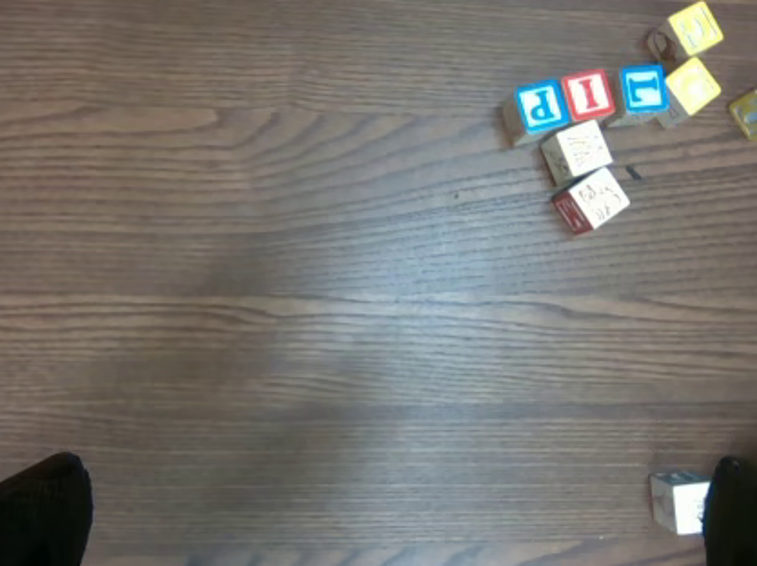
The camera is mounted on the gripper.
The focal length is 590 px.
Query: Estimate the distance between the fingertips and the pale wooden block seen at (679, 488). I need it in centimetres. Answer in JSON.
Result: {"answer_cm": 34.4}
